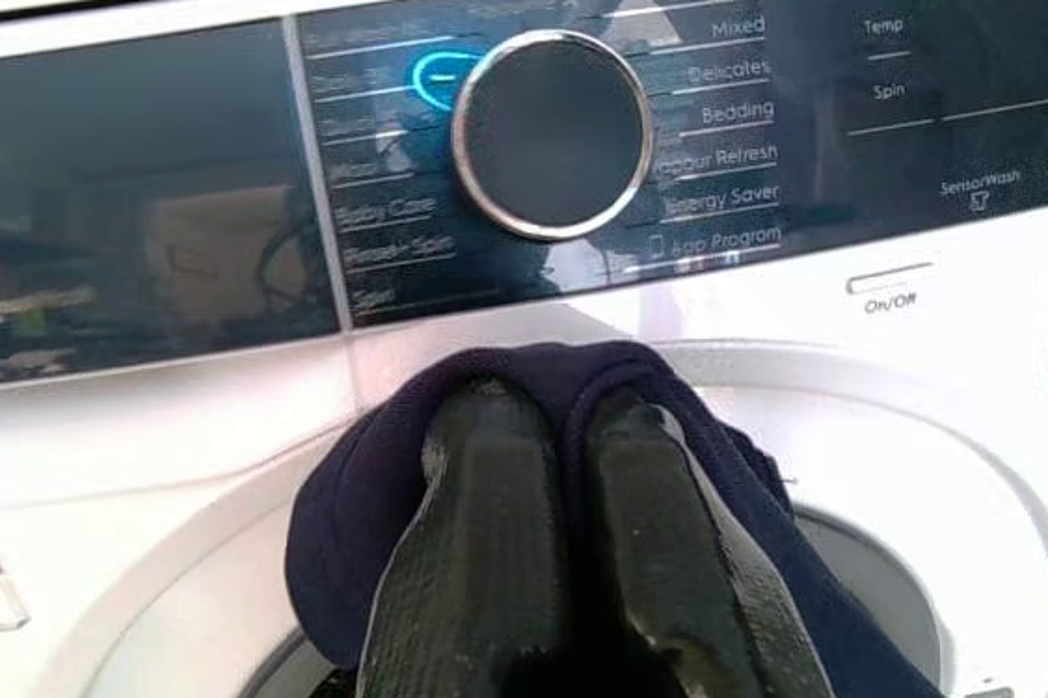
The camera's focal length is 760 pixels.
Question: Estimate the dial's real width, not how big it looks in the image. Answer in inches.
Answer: 2.1 inches

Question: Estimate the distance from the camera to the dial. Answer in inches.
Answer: 8.0 inches

